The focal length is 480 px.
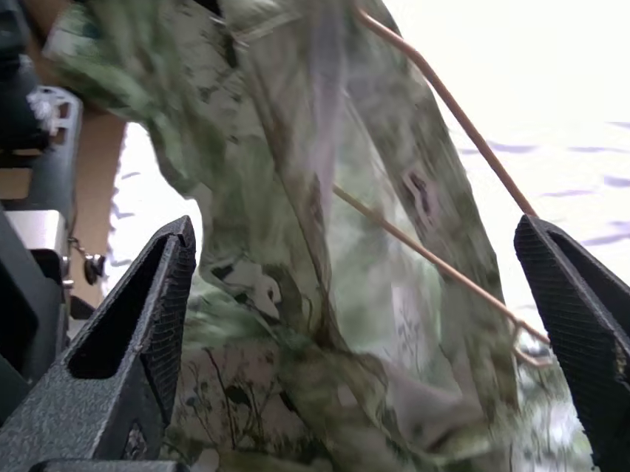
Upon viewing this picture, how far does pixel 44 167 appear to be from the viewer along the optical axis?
52.3 centimetres

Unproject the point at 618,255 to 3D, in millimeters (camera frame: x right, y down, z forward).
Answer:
(307, 19, 475)

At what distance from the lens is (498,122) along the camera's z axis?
0.588 m

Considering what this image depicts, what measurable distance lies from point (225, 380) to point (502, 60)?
1.891 ft

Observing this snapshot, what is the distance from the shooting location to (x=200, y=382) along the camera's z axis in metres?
0.397

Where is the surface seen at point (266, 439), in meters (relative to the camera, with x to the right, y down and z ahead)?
(-0.039, 0.165, 0.382)

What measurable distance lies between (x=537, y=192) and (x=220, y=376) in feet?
1.268

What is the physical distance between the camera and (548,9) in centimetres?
71.6

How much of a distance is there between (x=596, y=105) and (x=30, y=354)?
68.9cm

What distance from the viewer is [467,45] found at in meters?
0.698

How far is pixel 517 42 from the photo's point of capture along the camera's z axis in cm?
68.8

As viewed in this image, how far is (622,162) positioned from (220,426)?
515mm

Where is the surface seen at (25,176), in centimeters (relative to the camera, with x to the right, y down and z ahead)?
(-31.0, -6.3, 51.6)

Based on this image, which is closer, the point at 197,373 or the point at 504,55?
the point at 197,373

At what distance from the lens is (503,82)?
652 mm

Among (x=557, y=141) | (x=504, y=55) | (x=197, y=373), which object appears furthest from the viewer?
(x=504, y=55)

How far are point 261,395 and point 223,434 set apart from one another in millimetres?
43

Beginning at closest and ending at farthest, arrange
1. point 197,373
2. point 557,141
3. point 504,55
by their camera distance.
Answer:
point 197,373 → point 557,141 → point 504,55

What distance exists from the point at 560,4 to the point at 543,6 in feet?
0.078

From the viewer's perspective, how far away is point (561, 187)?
0.527 meters

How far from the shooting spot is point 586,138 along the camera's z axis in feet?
1.857

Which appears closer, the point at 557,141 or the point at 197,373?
the point at 197,373
